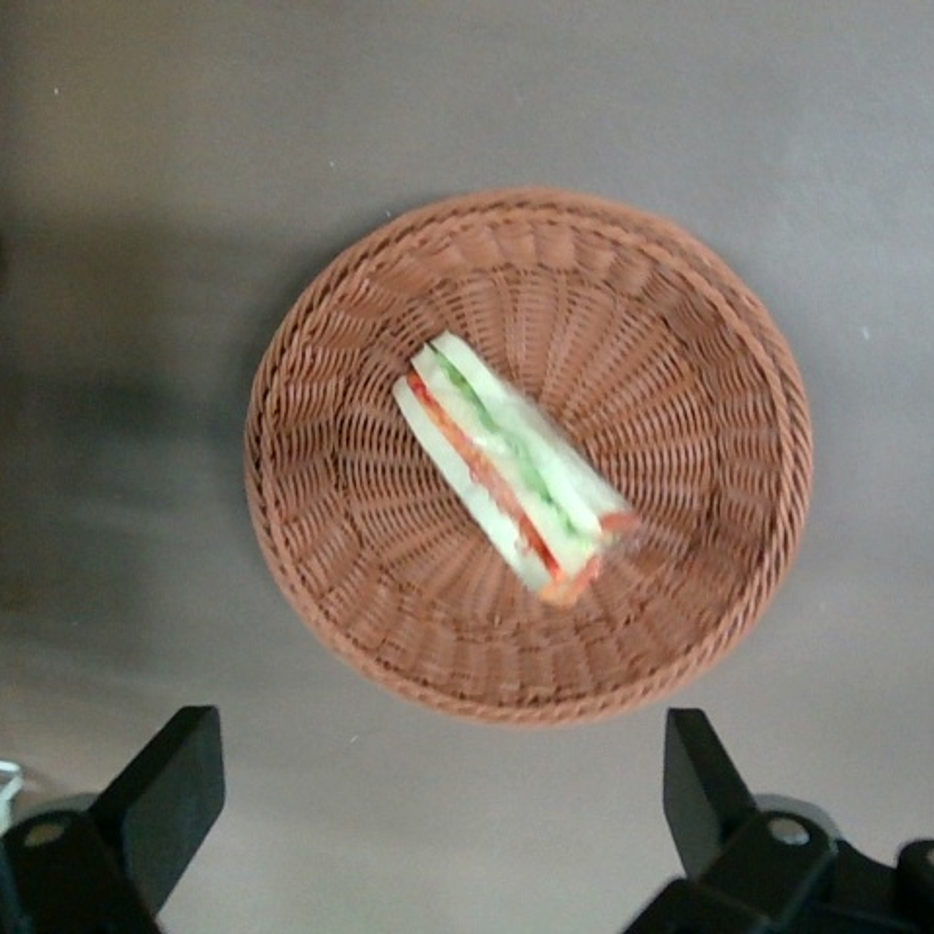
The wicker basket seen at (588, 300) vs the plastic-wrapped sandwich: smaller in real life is the plastic-wrapped sandwich.
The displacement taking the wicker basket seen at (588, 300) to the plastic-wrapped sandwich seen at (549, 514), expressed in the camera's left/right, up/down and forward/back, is 2.5 cm to the left, 11.0 cm down and 7.1 cm back.
